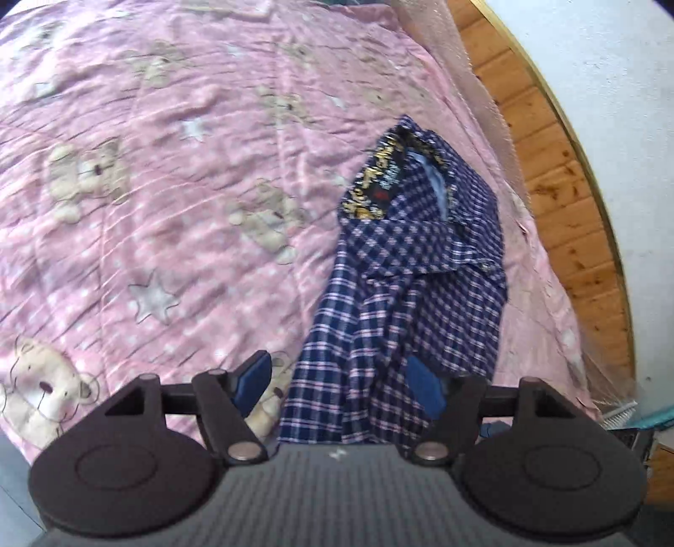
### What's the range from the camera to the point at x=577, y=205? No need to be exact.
Maybe 22 inches.

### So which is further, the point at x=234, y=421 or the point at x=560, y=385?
Probably the point at x=560, y=385.

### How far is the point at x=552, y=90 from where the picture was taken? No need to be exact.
Estimated at 17 inches.

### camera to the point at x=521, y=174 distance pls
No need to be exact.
Close to 23 inches.

